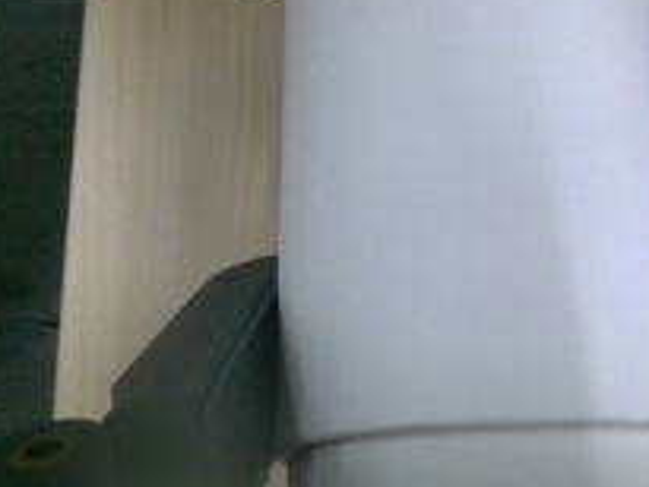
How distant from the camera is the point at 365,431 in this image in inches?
2.83

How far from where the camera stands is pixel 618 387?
0.064m

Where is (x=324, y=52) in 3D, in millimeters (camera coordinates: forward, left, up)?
(84, 0, 23)

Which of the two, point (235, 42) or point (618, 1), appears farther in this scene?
point (235, 42)

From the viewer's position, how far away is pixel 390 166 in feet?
0.247

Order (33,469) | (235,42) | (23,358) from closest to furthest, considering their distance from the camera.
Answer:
1. (33,469)
2. (235,42)
3. (23,358)

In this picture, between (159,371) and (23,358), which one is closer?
(159,371)

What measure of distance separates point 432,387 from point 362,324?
0.010 meters

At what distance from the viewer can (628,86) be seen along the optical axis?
7.1 cm

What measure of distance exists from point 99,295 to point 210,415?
0.180 metres

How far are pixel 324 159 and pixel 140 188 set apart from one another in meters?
0.175

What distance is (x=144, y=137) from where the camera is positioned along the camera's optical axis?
251 mm

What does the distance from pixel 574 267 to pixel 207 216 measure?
0.183 meters

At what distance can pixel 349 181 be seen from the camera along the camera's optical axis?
0.078 metres

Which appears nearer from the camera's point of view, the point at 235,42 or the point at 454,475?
the point at 454,475

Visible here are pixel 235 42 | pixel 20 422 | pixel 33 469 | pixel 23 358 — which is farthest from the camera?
pixel 23 358

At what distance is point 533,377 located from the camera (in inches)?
2.58

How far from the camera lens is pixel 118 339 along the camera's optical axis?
0.766 ft

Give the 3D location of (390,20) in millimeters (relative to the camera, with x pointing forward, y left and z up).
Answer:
(78, -8, 25)

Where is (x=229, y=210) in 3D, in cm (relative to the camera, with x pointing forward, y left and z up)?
(23.8, 3.0, 1.1)

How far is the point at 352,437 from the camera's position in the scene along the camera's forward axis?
7.3 cm

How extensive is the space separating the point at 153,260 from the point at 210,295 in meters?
0.155

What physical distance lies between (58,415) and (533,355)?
0.656ft
